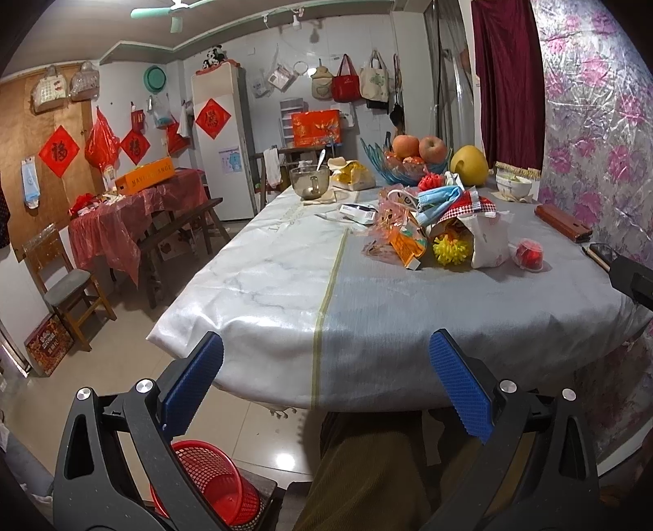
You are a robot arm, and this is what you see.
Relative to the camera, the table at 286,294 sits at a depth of 0.29 m.
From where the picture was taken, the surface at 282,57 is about 1.96 m away.
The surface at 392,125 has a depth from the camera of 2.23 m.
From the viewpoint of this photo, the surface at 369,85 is 1.94 m away.
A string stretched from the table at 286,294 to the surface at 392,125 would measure 2.51 m.
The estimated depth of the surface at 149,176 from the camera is 1.24 m.
